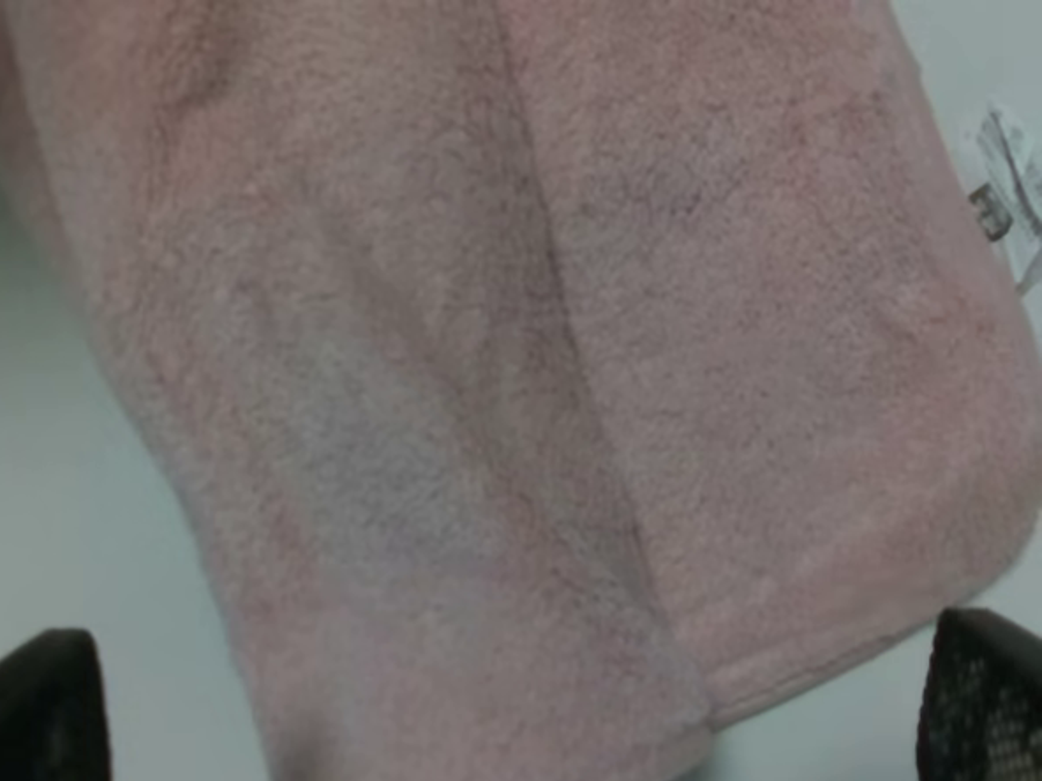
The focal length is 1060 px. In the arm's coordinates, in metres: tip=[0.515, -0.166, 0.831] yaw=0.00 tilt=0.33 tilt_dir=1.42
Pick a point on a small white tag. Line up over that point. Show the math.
Small white tag: at (1007, 196)
Spot straight below the gripper: (481, 585)
Offset right in the picture ≈ 0.105 m
Offset up in the picture ≈ 0.070 m
Picture right, in the arm's axes = (cos(yaw), sin(yaw)) = (cos(0.00), sin(0.00)) = (1.000, 0.000)
Picture up, in the arm's axes = (-sin(yaw), cos(yaw)) = (0.000, 1.000)
Move = offset right · picture right + offset up · picture up = 0.105 · (1.000, 0.000) + 0.070 · (0.000, 1.000) = (0.105, 0.070) m
New position = tip + move = (0.515, -0.166) + (0.105, 0.070) = (0.620, -0.096) m
Length of the move = √(0.105² + 0.070²) = 0.126 m
Lined up before moving (within 0.02 m)? 0.126 ≥ 0.02, so no
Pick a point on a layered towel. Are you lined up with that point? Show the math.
Layered towel: at (531, 390)
Spot straight below the gripper: (481, 585)
Offset right in the picture ≈ 0.010 m
Offset up in the picture ≈ 0.033 m
Picture right, in the arm's axes = (cos(yaw), sin(yaw)) = (cos(0.00), sin(0.00)) = (1.000, 0.000)
Picture up, in the arm's axes = (-sin(yaw), cos(yaw)) = (0.000, 1.000)
Move = offset right · picture right + offset up · picture up = 0.010 · (1.000, 0.000) + 0.033 · (0.000, 1.000) = (0.010, 0.033) m
New position = tip + move = (0.515, -0.166) + (0.010, 0.033) = (0.525, -0.133) m
Length of the move = √(0.010² + 0.033²) = 0.034 m
Lined up (within 0.02 m)? 0.034 ≥ 0.02, so no
